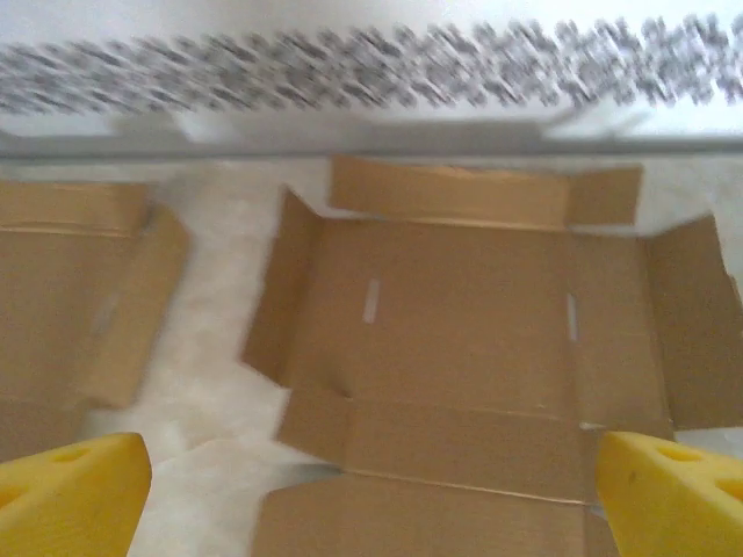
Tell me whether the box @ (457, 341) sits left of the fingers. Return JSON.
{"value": false}
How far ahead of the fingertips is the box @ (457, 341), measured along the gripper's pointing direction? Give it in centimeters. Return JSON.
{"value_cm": 20.7}
